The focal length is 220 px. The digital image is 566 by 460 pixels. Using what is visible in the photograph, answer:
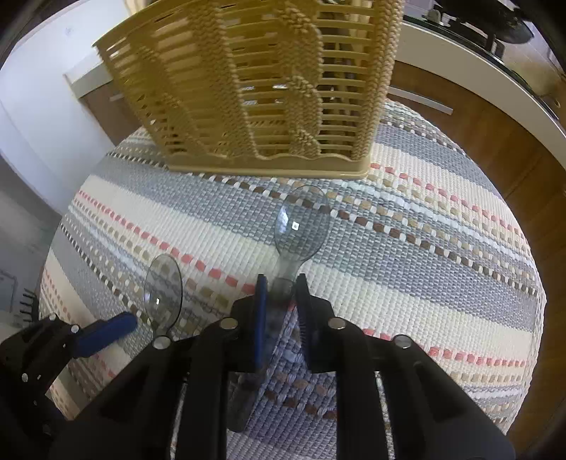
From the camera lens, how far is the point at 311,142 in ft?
0.442

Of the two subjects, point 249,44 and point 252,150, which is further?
point 252,150

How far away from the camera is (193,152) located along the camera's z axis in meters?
0.159

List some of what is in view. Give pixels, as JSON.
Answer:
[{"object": "hob", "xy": [495, 28]}]

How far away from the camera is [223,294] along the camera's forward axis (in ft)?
0.434

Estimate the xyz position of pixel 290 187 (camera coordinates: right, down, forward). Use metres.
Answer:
(0.006, -0.032, 0.162)

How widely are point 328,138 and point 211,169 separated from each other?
0.328 feet

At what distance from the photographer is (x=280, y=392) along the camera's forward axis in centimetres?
10.3

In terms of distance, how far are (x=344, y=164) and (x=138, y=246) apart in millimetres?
178

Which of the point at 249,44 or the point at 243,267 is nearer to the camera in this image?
the point at 249,44

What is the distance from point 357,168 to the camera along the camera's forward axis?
15.4 cm

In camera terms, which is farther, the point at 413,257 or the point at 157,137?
the point at 157,137

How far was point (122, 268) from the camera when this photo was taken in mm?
147

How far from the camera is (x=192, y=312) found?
0.128m

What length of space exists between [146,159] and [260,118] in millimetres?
163

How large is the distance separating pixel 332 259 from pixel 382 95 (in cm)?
10.4

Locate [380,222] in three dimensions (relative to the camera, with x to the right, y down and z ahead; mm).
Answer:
(69, -5, 142)

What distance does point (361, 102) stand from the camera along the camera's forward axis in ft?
0.330
